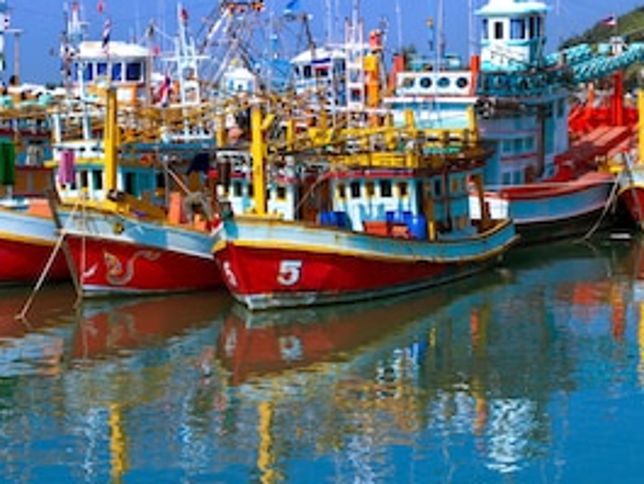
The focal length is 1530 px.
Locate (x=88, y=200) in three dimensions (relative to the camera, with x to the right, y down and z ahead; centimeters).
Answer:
(-505, -92, 3421)

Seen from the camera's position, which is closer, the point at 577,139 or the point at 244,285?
the point at 244,285

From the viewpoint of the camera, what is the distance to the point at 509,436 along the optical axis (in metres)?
22.5

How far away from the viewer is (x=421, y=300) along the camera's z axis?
110 ft

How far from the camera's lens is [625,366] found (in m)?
27.0

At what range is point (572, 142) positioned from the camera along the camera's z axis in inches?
2156

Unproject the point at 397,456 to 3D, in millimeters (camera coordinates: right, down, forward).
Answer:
(1057, 2979, 21611)

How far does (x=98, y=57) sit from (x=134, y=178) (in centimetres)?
962

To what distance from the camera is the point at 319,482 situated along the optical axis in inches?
808

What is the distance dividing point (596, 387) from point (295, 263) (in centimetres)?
818

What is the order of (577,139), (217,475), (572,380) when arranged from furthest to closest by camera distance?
(577,139) → (572,380) → (217,475)

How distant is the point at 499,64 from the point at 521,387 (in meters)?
23.6

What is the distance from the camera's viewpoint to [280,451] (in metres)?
22.0

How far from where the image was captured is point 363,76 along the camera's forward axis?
47346 millimetres

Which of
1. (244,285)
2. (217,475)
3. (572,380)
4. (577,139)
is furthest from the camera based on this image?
(577,139)

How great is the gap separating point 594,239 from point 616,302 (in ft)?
37.8

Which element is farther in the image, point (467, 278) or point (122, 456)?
point (467, 278)

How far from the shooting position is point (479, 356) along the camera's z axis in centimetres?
2806

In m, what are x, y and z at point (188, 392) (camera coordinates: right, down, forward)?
(-2.17, 2.46, 25.75)

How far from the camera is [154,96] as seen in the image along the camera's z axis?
49429mm

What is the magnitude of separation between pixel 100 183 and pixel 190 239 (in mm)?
4393

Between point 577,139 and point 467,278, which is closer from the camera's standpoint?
point 467,278

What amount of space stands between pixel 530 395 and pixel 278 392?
4136 millimetres
